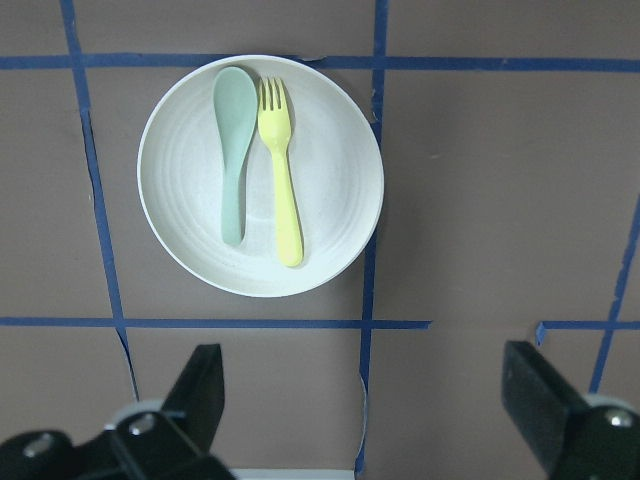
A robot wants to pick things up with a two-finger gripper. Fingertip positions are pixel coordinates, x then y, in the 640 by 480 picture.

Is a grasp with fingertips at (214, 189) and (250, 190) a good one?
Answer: Yes

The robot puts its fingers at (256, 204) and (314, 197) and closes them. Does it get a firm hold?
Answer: Yes

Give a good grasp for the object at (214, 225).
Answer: [[266, 179], [299, 176]]

